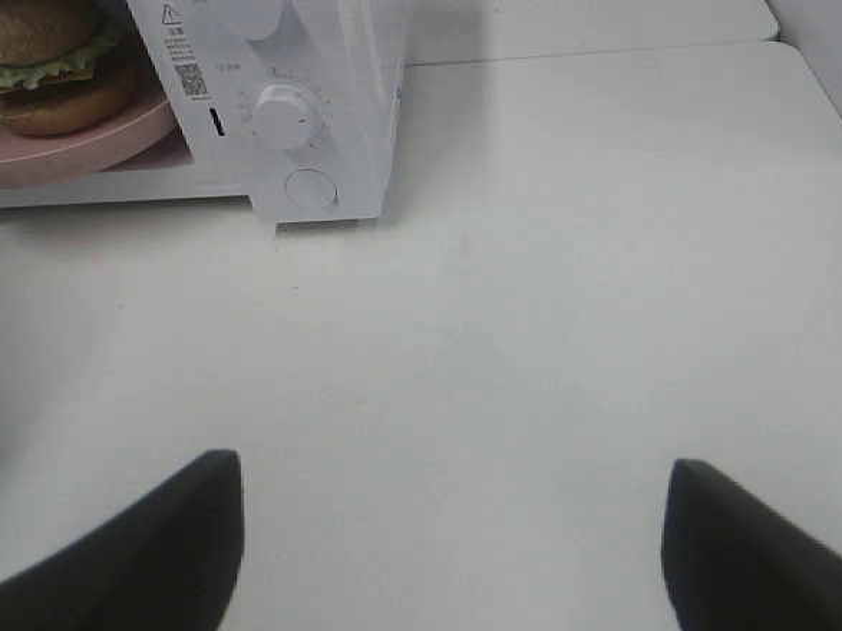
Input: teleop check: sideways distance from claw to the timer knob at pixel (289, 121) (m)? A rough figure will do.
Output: Probably 0.10 meters left.
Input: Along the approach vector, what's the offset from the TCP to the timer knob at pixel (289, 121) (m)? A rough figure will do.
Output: Approximately 0.35 meters.
